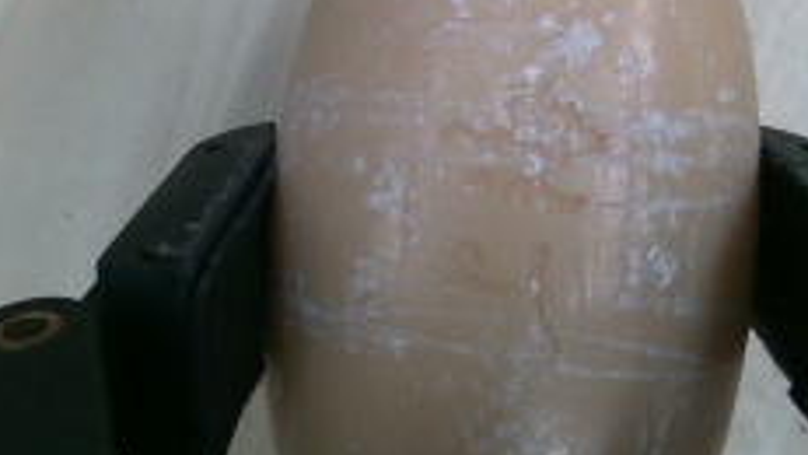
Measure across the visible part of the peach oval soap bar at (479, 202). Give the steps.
Real size ≈ 5.0 cm
Edge pixels: (277, 194), (752, 214)
Size in the image = sqrt((752 - 277)^2 + (214 - 194)^2) = 475 px
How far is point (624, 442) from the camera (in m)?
0.072
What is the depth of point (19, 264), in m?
0.135
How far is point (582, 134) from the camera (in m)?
0.073
